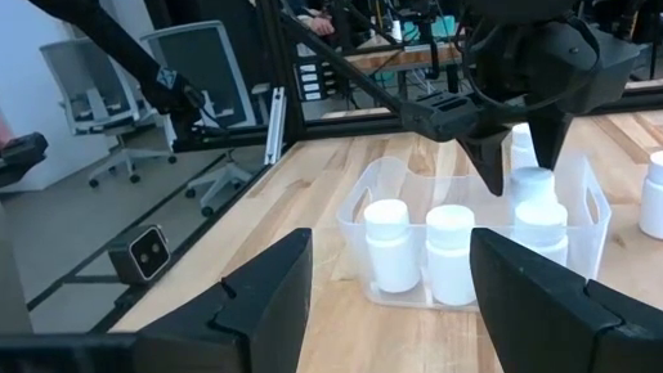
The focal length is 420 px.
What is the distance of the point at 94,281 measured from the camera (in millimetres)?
2098

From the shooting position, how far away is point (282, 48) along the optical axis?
753 millimetres

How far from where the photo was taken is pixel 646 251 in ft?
1.113

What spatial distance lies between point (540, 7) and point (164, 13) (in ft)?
9.300

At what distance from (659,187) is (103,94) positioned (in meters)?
3.188

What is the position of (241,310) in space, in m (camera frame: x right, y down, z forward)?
(-0.014, 0.020, 0.067)

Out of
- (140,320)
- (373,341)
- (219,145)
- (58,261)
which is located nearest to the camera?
(373,341)

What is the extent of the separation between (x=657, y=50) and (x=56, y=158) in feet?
16.556

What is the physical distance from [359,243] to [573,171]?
0.236m

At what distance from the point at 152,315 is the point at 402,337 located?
0.764 ft

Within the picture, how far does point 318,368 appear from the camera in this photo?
302 millimetres

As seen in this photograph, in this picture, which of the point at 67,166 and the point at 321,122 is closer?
the point at 321,122

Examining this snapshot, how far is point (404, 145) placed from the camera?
0.684m

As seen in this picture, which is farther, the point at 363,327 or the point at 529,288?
the point at 363,327

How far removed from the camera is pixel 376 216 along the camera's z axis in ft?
1.071

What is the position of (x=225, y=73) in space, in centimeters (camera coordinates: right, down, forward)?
(-46.4, -50.1, 189.2)

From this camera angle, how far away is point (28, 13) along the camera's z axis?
324.6 centimetres

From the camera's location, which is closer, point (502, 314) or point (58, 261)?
point (502, 314)

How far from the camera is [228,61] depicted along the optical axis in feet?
6.126

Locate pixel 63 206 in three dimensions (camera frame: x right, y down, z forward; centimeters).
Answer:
(-192.9, 14.4, 316.0)

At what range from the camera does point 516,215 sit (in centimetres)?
28.8

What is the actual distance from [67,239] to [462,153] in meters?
2.687

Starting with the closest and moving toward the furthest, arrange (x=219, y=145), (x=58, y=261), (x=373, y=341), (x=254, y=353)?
1. (x=254, y=353)
2. (x=373, y=341)
3. (x=219, y=145)
4. (x=58, y=261)
